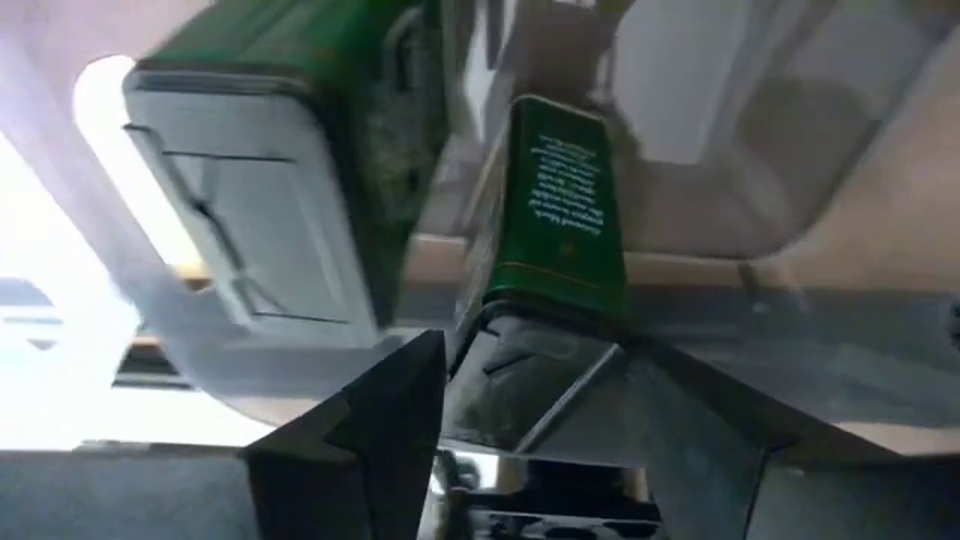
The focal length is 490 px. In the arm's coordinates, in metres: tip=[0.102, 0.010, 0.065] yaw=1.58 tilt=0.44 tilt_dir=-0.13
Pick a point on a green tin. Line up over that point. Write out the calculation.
Green tin: pixel (554, 210)
Spot straight below the gripper: (528, 170)
Offset right in the image ≈ 0.004 m
Offset up in the image ≈ 0.025 m (as if seen from straight overhead; perspective puts the point's pixel below the landing spot)
Image right, in the arm's axes = (cos(yaw), sin(yaw)) = (cos(1.58), sin(1.58)) = (-0.009, 1.000)
Image up, in the arm's axes = (-sin(yaw), cos(yaw)) = (-1.000, -0.009)
Move = offset right · image right + offset up · image up = 0.004 · (-0.009, 1.000) + 0.025 · (-1.000, -0.009) = (-0.025, 0.004) m
Target = tip + move = (0.102, 0.010) + (-0.025, 0.004) = (0.077, 0.014) m
Length of the move = √((-0.025)² + 0.004²) = 0.025 m
Lined up before moving (within 0.02 m)? 0.025 ≥ 0.02, so no
